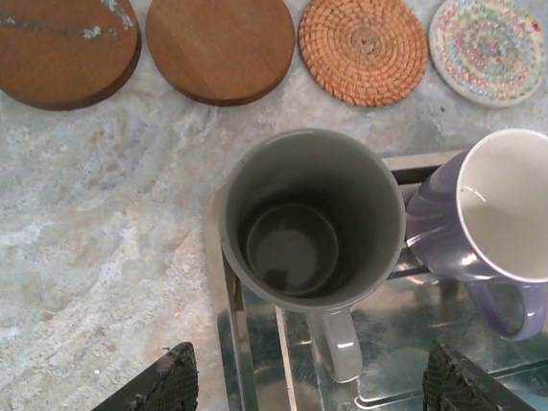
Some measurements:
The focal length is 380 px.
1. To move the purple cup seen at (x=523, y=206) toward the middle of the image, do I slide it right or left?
left
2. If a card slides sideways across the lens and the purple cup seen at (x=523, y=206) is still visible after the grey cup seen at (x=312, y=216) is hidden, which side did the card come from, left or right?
left
